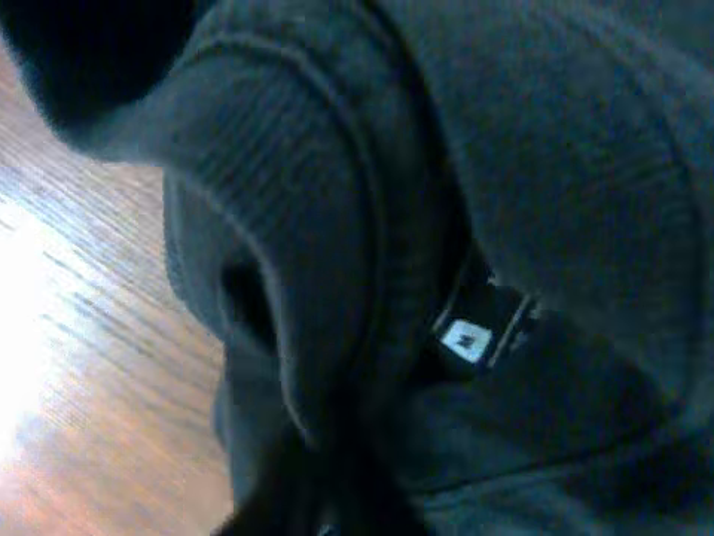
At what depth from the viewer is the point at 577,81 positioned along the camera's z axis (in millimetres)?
99

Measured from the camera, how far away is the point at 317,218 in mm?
90

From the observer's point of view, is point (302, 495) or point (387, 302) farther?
point (387, 302)

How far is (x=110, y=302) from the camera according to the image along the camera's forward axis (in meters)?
0.163

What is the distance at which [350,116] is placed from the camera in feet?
0.300

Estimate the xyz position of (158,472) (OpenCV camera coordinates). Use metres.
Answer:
(-0.073, 0.075, 0.171)

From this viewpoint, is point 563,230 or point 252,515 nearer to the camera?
point 252,515

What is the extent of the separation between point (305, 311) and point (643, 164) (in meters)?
0.072

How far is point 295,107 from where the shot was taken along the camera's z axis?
89 millimetres

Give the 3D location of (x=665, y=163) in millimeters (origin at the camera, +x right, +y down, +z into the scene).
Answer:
(60, -21, 98)

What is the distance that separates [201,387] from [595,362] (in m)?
0.123

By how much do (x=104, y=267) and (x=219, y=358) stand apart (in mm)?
51

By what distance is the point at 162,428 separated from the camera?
0.169 meters

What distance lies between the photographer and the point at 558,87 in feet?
0.322

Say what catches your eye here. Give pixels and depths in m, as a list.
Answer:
- small neck tag (478, 335): 0.135 m

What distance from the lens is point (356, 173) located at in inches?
3.65

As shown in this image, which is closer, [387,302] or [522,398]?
[387,302]

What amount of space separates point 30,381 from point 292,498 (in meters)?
0.157
